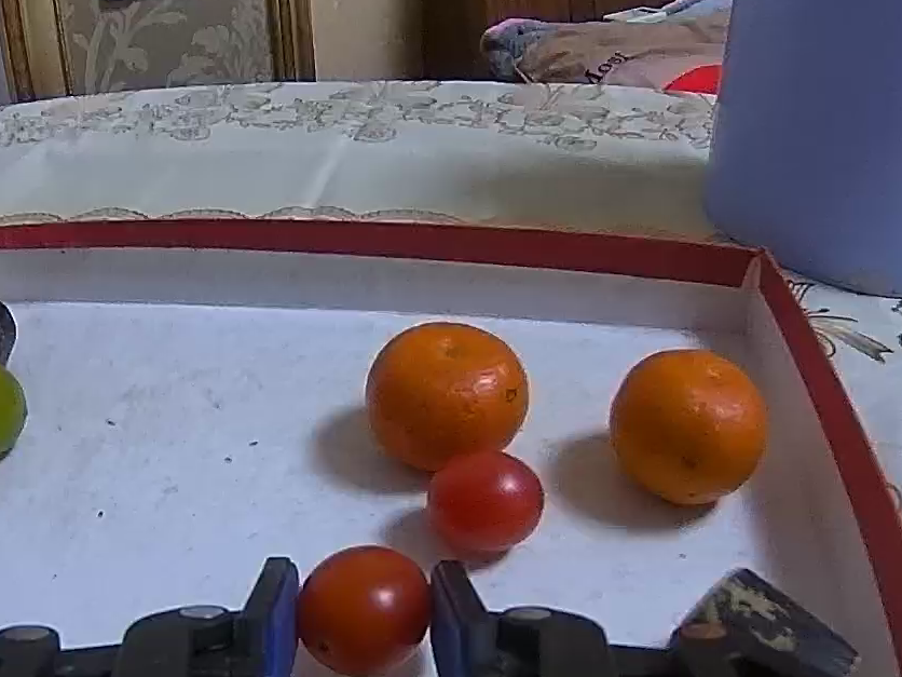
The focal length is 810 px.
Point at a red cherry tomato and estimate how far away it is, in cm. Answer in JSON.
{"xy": [364, 605], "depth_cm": 13.2}
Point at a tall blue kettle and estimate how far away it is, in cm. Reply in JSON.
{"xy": [868, 127], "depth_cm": 28.0}
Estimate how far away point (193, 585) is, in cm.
19.7
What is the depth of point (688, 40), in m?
1.065
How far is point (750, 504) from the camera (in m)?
0.206
